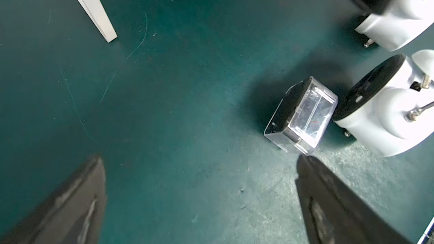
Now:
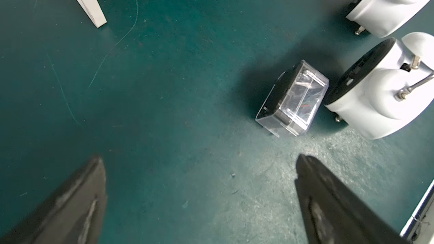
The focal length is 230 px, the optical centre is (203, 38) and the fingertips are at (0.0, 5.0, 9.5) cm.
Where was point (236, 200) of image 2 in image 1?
[245, 215]
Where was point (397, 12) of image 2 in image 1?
[407, 27]
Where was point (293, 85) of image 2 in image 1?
[301, 103]
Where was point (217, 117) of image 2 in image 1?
[225, 132]
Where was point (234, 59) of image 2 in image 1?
[242, 72]
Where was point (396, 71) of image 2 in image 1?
[406, 91]
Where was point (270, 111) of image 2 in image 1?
[279, 128]
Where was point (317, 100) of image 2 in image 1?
[326, 116]
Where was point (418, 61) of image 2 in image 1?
[429, 80]
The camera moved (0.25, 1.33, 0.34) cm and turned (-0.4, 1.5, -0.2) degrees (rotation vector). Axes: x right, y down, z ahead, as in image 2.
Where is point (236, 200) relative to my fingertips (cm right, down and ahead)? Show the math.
Match in image 1: (245, 215)
Lens distortion: small, but non-square pixels can throw off triangulation
Depth ≈ 21.4 cm
Right of the camera ≈ 3.1 cm
Down from the camera ≈ 14.2 cm
Offset = (right, down, depth) - fingertips = (3.1, 14.2, 21.4) - (0.0, 5.0, 9.5) = (3.1, 9.2, 11.9) cm
Between the fingers? no
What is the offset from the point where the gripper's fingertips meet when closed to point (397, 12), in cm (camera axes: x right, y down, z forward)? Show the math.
Match in image 1: (407, 27)
Lens distortion: small
Corrected for the turn = (407, 27) rotated by (0.4, -1.5, 0.2) degrees = (397, 26)
Parallax in y = 26 - 12 = 14 px
Pixels from centre = 26 - 38 = -12 px
Depth = (focal length · move down - pixels from centre · move ahead) / parallax = (230 · 1.33 - (-12) · 0.34) / 14 = (305.9 - (-4.08)) / 14 = 309.98 / 14 = 22.1 cm
Right of the camera ≈ 18.7 cm
Down from the camera ≈ -2.3 cm
Offset = (right, down, depth) - fingertips = (18.7, -2.3, 22.1) - (0.0, 5.0, 9.5) = (18.7, -7.3, 12.6) cm
Between the fingers? no
